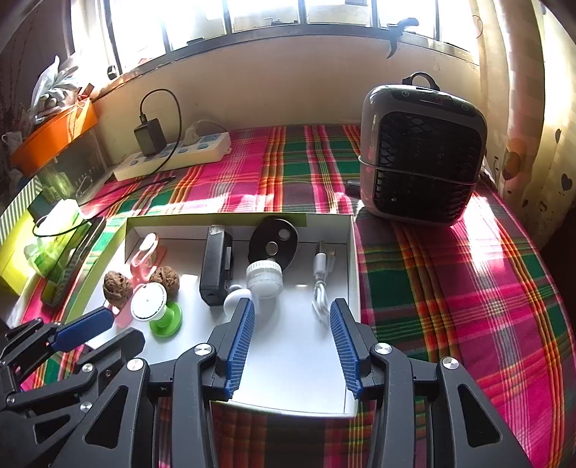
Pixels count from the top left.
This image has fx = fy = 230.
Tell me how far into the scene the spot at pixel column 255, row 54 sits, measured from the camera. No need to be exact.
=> 34 centimetres
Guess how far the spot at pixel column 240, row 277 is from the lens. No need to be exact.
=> 19 centimetres
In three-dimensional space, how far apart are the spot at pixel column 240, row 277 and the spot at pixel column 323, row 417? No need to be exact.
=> 13 centimetres
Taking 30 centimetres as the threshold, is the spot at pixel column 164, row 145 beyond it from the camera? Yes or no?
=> yes
